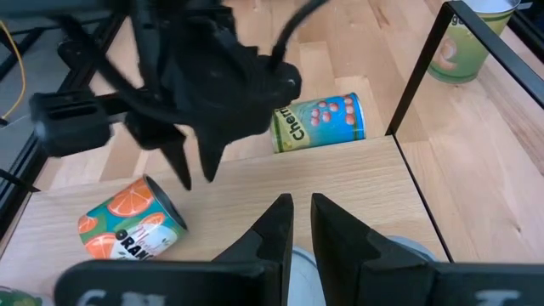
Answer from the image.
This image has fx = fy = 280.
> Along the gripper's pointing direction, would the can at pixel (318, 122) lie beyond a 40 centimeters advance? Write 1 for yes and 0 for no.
0
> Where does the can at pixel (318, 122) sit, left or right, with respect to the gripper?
Right
